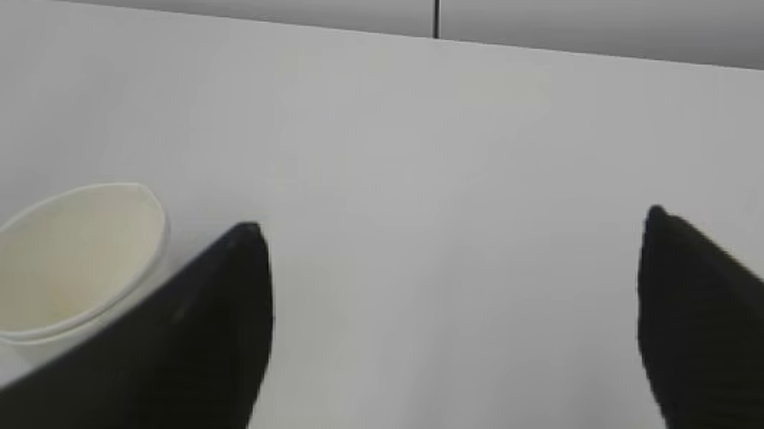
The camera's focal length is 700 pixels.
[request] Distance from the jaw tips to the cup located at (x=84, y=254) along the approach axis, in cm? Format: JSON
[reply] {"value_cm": 17.2}
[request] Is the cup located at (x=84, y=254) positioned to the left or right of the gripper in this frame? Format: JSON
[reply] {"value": "left"}
